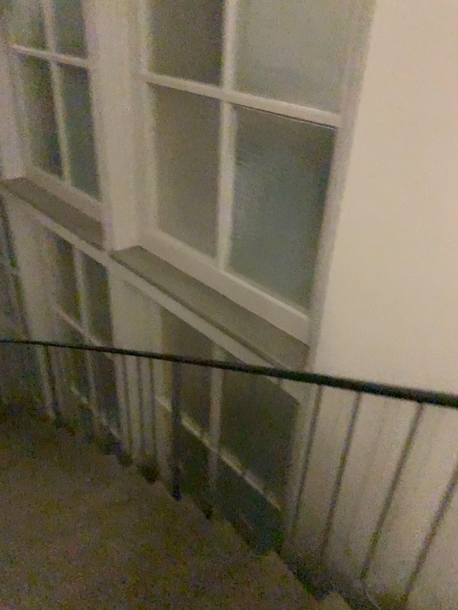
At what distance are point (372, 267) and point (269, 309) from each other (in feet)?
2.75

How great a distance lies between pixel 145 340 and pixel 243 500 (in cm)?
143

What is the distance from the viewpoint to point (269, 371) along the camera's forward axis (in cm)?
211

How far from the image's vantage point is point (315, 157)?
6.35ft

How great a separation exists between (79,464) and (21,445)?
31.2 inches

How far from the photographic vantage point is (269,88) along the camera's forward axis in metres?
2.02

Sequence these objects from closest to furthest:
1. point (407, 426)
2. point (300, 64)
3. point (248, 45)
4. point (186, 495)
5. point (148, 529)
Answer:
1. point (407, 426)
2. point (300, 64)
3. point (248, 45)
4. point (148, 529)
5. point (186, 495)

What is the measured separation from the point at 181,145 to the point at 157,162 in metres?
0.25

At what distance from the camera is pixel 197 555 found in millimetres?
2148

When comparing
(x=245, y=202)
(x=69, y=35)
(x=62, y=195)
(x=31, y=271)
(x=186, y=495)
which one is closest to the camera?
(x=245, y=202)

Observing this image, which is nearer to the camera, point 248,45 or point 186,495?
point 248,45

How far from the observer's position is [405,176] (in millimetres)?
1426

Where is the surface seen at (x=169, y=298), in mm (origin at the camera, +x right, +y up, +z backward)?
(-309, 3, -2668)

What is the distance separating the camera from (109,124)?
107 inches

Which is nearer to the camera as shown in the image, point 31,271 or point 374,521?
point 374,521

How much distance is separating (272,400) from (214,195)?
103 centimetres

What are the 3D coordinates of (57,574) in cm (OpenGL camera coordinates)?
(-76, -124, -227)

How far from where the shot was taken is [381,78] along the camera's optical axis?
55.1 inches

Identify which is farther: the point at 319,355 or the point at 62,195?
the point at 62,195

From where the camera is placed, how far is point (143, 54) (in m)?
2.50

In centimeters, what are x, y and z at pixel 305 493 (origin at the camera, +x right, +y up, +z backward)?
(34, -87, -226)

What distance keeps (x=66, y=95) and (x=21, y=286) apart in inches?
78.5

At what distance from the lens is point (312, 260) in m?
2.09
